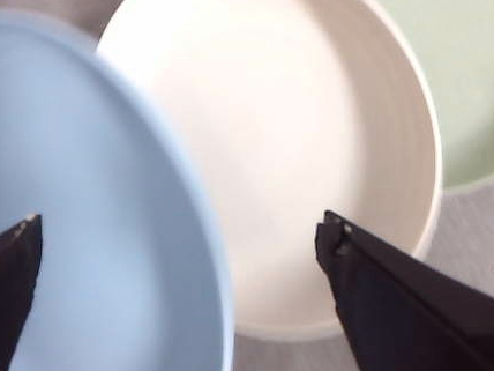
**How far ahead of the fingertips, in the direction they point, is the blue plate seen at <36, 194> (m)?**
0.094 meters

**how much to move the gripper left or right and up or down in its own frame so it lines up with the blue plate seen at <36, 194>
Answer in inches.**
2.6 inches left; 1.6 inches down

